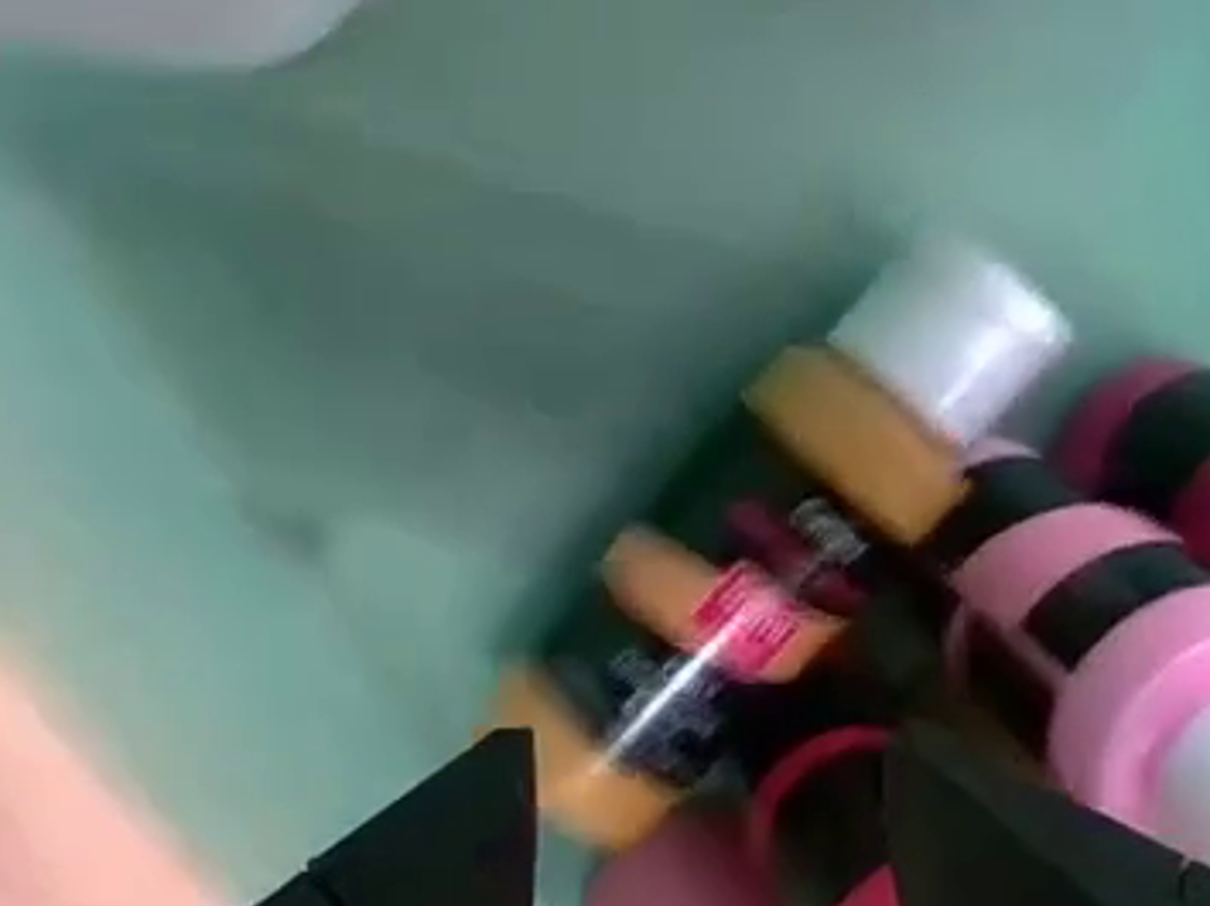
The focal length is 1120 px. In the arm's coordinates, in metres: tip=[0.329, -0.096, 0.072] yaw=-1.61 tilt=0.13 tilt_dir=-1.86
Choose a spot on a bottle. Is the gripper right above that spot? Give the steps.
Bottle: pixel (729, 586)
Going straight down, the gripper lands at: (662, 590)
Gap right in the picture ≈ 0.009 m
Gap up in the picture ≈ 0.001 m
Picture right, in the arm's axes = (cos(yaw), sin(yaw)) = (cos(-1.61), sin(-1.61)) = (-0.039, -0.999)
Picture up, in the arm's axes = (-sin(yaw), cos(yaw)) = (0.999, -0.039)
Move = gap right * picture right + gap up * picture up = 0.009 * (-0.039, -0.999) + 0.001 * (0.999, -0.039) = (0.001, -0.009) m
Goal = tip + move = (0.329, -0.096) + (0.001, -0.009) = (0.330, -0.105) m
Distance to move = sqrt(0.001^2 + (-0.009)^2) = 0.009 m
Lined up (within 0.02 m)? 0.009 < 0.02, so yes
